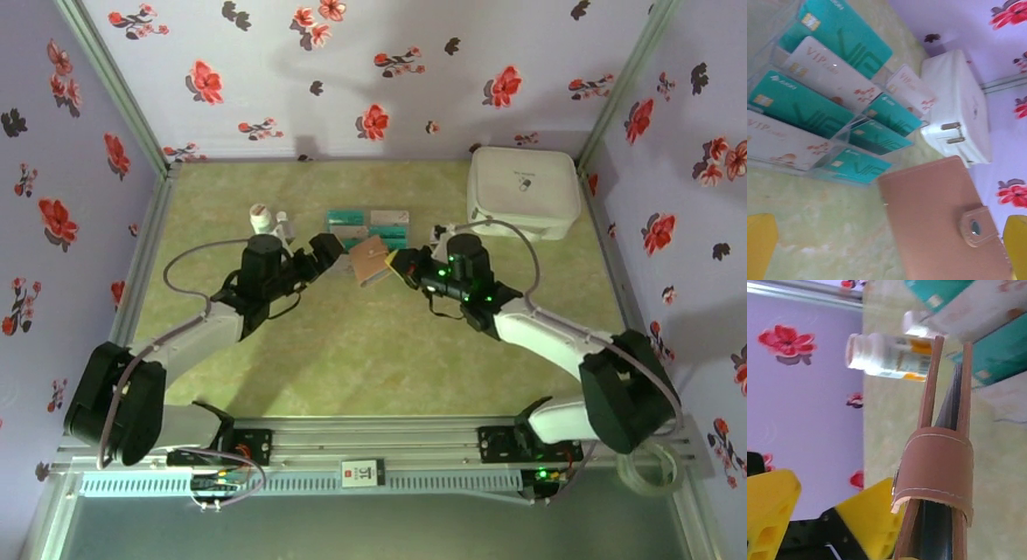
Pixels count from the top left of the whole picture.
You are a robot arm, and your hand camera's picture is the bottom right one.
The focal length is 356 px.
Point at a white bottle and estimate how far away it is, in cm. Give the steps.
Location: (883, 353)
Opposite edges: (887, 377), (889, 334)
Span in the image = √((889 − 887)² + (377 − 334)²) = 43 px
Actual span ≈ 5.0 cm
Depth = focal length × actual span ÷ span in the image = 356 × 5.0 ÷ 43 = 41.4 cm
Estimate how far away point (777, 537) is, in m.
0.178
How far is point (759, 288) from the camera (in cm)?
73.3
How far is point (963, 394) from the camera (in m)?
0.119
